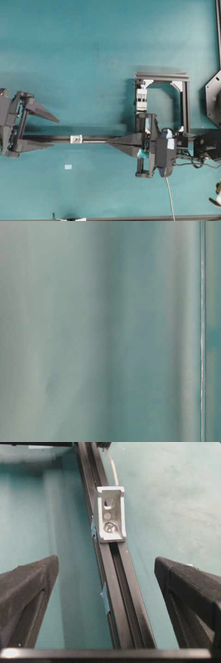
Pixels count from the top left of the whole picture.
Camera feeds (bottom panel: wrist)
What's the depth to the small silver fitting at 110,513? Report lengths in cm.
~21.1 cm
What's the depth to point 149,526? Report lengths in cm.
~27.7 cm
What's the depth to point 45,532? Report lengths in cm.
~25.2 cm
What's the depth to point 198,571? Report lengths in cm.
~13.1 cm
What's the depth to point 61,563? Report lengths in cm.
~23.2 cm
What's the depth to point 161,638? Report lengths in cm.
~20.0 cm
